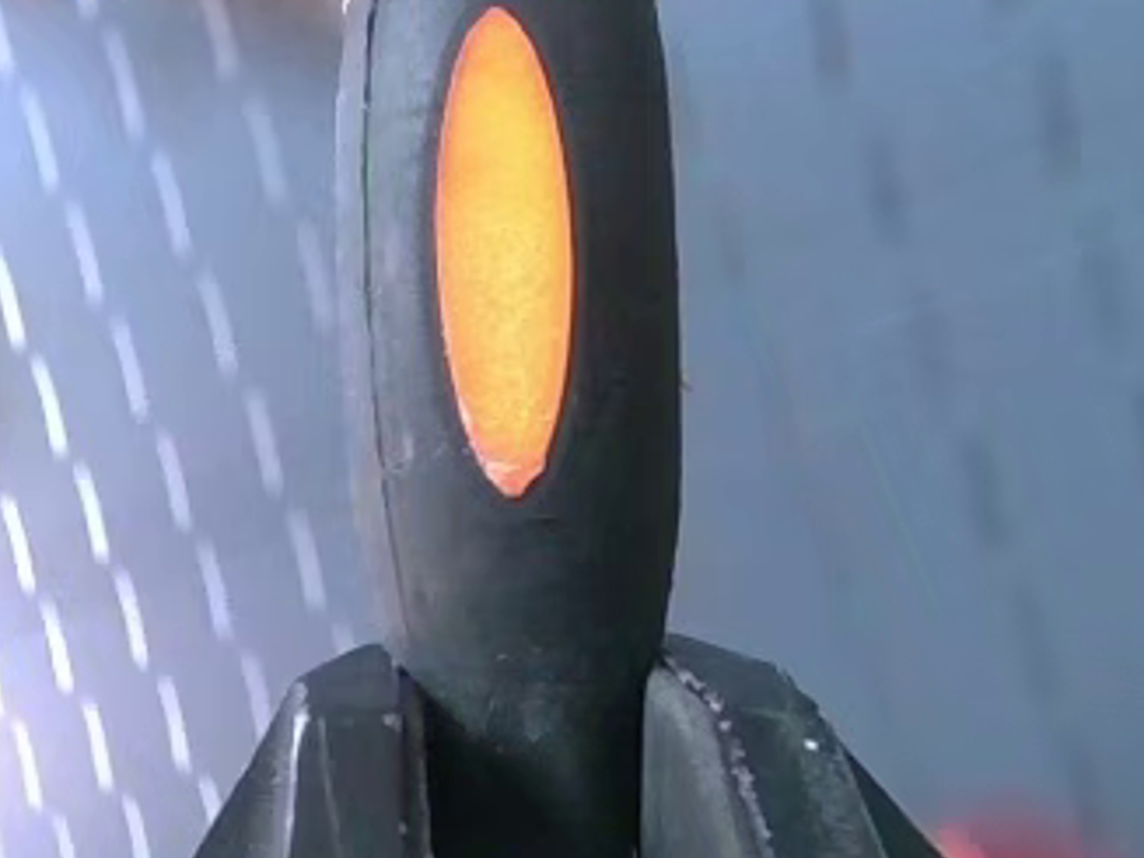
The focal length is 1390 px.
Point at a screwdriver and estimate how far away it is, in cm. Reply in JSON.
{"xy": [502, 390], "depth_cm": 8.9}
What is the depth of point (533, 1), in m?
0.090
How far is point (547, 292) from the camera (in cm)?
8.9
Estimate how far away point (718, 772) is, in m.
0.078
